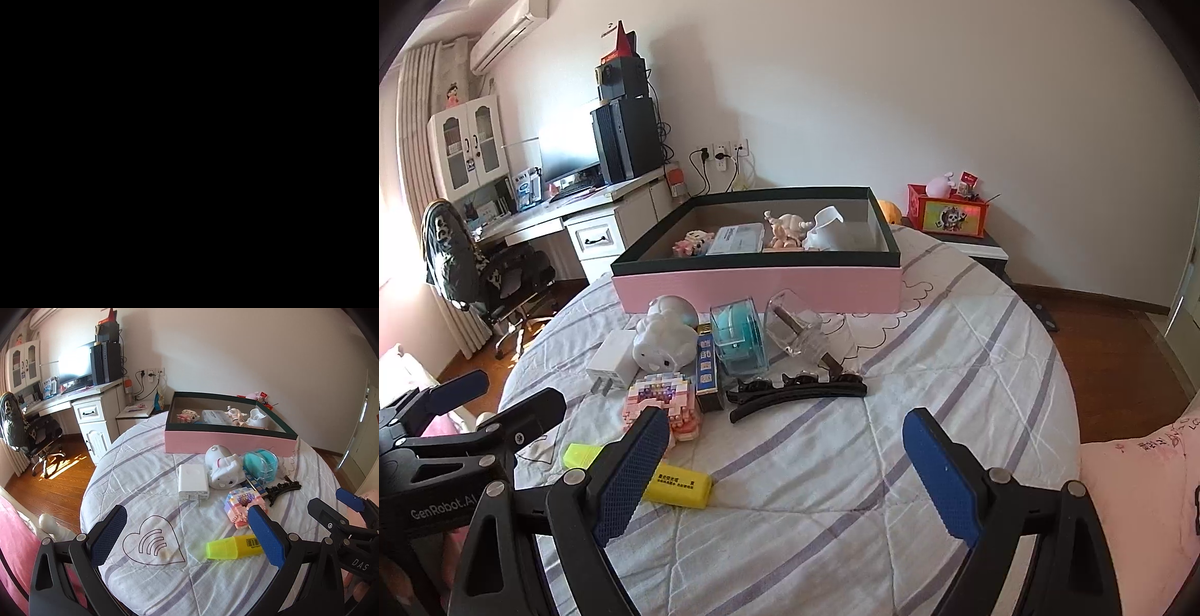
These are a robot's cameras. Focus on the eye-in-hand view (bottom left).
Question: Across, is the white charger at pixel (193, 482) bigger than 9 centimeters?
Answer: no

